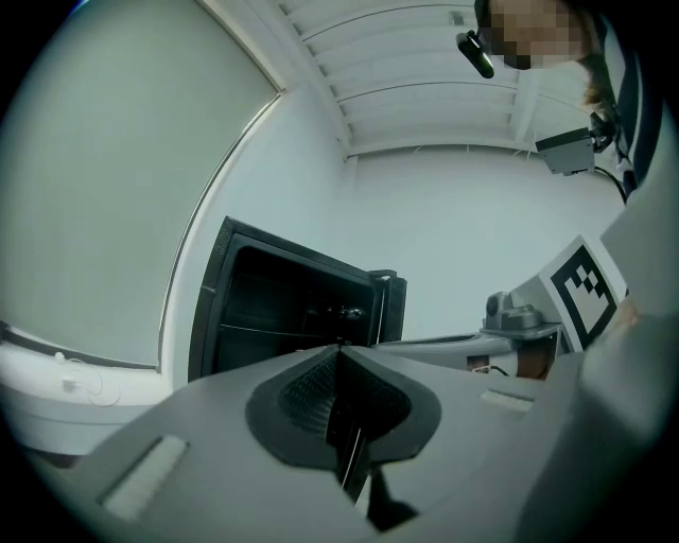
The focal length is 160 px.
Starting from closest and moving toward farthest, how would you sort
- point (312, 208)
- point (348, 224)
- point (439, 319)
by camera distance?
1. point (439, 319)
2. point (312, 208)
3. point (348, 224)

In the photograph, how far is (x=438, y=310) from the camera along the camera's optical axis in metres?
1.01

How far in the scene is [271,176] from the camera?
0.83 meters

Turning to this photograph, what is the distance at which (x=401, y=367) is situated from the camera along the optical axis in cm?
6.7

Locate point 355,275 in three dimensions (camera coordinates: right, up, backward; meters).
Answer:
(0.034, -0.017, -0.354)

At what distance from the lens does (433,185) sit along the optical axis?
128.3cm

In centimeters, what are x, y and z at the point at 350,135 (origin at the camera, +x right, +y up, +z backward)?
(11.7, 156.4, -157.6)

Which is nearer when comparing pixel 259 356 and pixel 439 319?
pixel 259 356

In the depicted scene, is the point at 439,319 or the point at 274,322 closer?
the point at 274,322

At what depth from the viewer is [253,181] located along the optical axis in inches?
28.62

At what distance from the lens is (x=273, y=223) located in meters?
0.88

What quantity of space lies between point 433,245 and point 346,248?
0.72m

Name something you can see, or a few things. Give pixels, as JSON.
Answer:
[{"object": "fridge", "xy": [285, 309]}]

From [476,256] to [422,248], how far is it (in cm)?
42.4

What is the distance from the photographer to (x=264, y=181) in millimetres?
795

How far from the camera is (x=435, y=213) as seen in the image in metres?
1.20

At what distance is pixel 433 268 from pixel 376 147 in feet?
4.87

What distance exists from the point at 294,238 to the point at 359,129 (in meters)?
1.59
